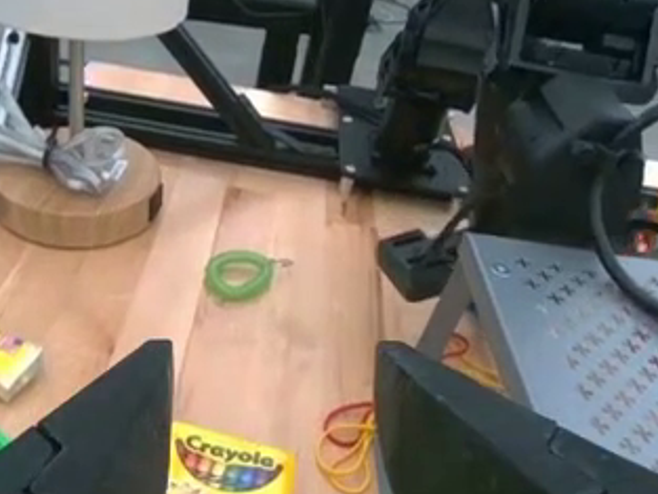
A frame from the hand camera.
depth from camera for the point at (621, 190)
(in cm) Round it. 35cm
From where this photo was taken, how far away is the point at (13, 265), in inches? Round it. 19in
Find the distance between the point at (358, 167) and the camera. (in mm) 657mm
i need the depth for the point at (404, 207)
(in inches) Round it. 26in
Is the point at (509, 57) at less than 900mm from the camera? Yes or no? yes
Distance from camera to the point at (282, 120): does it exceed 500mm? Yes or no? yes
